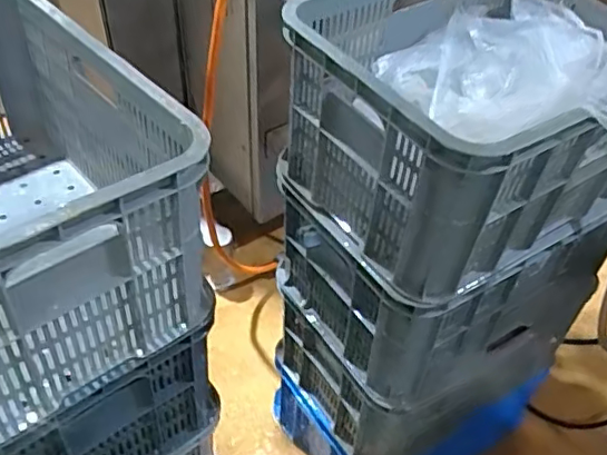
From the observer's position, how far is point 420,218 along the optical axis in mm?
735

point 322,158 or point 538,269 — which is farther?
point 538,269

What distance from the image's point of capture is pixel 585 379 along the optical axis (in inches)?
66.89

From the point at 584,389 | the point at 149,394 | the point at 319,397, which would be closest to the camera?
the point at 149,394

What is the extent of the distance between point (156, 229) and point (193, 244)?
5.7 centimetres

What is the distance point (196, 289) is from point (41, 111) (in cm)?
44.7

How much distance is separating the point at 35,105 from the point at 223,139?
0.746 metres

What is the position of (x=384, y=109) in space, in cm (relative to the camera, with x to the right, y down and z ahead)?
(8.8, -12.8, 68.1)

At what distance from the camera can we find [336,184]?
0.869 metres

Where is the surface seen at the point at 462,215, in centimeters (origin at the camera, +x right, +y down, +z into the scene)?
(17.5, -1.3, 69.7)

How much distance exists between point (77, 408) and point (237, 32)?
955mm

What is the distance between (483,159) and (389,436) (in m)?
0.649

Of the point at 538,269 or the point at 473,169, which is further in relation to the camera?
the point at 538,269

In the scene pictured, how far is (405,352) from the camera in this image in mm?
878

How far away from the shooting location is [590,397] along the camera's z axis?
159.1 centimetres

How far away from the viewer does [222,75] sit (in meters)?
1.530

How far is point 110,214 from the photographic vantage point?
55.3 cm

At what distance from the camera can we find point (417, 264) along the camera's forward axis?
30.47 inches

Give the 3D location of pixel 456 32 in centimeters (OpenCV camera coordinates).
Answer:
(23.9, -30.5, 99.3)

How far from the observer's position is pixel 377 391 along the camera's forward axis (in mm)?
991

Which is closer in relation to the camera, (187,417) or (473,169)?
(473,169)

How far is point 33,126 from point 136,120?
1.236 feet

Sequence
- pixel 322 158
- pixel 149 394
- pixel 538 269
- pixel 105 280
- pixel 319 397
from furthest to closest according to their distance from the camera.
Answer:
pixel 319 397 > pixel 538 269 > pixel 322 158 > pixel 149 394 > pixel 105 280
